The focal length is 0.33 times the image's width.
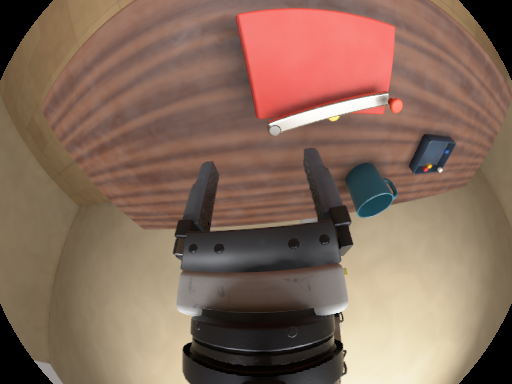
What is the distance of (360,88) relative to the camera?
5.67 inches

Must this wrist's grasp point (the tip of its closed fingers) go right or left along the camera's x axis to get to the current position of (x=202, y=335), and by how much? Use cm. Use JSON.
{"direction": "left", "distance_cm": 2.0}

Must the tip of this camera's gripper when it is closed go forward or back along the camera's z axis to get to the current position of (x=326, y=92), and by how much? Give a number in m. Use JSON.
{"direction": "forward", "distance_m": 0.026}

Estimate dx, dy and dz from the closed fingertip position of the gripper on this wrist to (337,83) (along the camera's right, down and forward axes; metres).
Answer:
(0.088, -0.097, 0.016)

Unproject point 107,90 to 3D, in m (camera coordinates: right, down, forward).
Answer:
(-0.256, -0.175, 0.170)

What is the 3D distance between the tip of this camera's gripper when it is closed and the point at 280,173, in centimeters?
22.0

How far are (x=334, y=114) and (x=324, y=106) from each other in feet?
0.051

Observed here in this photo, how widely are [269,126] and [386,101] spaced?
5.75 inches

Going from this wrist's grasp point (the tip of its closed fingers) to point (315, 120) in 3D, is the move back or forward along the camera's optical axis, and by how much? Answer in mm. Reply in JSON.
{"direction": "forward", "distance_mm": 36}

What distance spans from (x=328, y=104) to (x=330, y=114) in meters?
0.012

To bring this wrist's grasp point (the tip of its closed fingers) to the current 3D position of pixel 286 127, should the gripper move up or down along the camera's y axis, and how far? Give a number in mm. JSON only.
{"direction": "up", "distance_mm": 47}

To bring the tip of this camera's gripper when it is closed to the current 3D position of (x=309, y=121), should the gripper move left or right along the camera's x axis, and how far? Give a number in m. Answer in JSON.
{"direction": "right", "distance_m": 0.056}

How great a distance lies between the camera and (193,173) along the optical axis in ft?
1.109

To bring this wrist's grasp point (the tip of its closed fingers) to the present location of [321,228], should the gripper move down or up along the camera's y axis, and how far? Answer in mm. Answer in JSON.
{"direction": "down", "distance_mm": 39}

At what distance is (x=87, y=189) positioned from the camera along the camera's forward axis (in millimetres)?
1641

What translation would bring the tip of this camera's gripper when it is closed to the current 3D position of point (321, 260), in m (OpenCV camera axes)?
(0.023, 0.050, -0.070)

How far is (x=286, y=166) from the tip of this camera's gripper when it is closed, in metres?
0.209

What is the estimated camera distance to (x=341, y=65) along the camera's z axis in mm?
127

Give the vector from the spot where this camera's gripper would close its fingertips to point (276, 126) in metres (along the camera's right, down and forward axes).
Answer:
(0.020, -0.047, 0.043)

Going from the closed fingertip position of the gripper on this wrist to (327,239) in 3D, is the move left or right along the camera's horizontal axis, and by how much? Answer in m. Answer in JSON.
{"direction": "right", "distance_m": 0.027}
